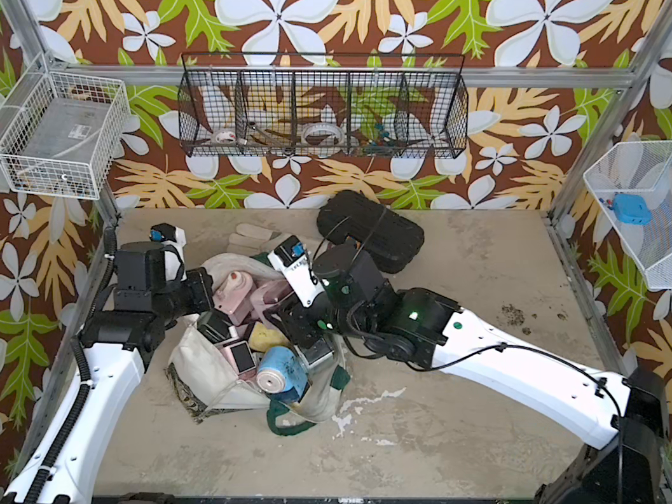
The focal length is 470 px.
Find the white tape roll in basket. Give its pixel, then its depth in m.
(333, 132), 0.996 m
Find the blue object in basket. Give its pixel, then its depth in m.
(631, 209), 0.876 m
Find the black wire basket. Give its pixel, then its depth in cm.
(241, 104), 98.5 cm
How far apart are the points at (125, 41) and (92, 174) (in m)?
0.311
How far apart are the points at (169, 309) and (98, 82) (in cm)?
55.4
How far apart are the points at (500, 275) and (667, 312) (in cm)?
32.7
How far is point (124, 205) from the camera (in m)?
1.250
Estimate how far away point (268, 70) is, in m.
0.932
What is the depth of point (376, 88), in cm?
95.9
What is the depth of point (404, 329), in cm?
51.5
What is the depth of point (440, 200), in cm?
124.6
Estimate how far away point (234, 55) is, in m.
0.930
